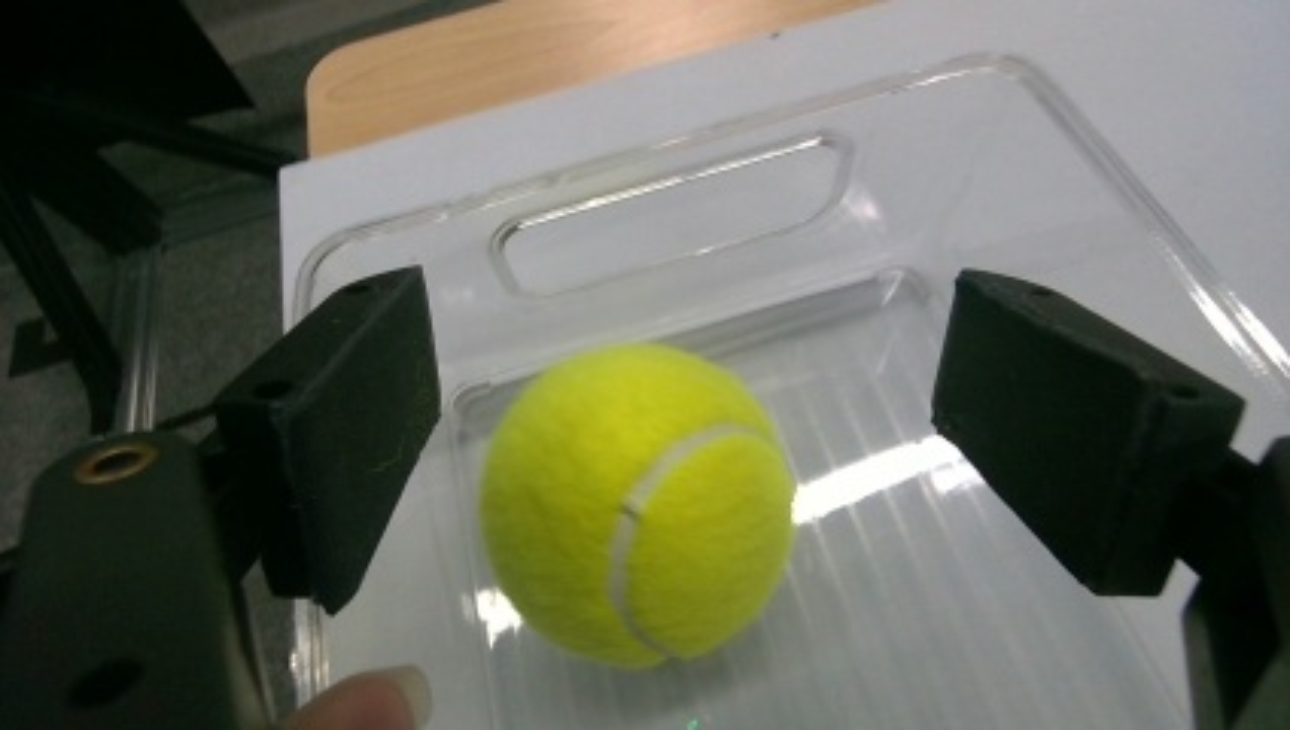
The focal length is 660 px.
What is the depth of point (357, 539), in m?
0.080
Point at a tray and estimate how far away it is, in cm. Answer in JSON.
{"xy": [765, 241], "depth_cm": 21.3}
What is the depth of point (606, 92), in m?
0.259
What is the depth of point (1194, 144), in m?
0.215
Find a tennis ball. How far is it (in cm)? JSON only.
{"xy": [637, 488], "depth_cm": 11.1}
